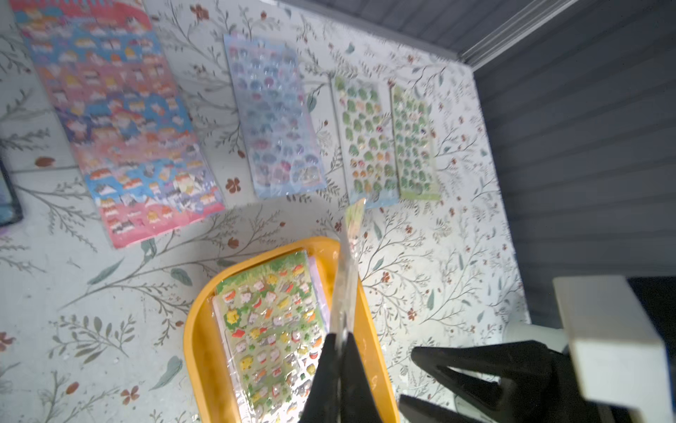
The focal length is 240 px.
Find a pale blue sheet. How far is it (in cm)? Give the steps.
Location: (273, 117)
Endpoints: (258, 37), (292, 194)
Apparent size = √((292 - 258)² + (194 - 37)²) = 161 px
True size ≈ 19.6 cm
Distance from the camera = focal length × true size / apparent size = 240 × 19.6 / 161 = 29.2 cm
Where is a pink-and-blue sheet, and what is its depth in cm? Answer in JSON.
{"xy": [120, 120], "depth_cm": 22.2}
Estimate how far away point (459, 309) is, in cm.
43.4
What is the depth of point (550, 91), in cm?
50.6
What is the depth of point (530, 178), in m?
0.554
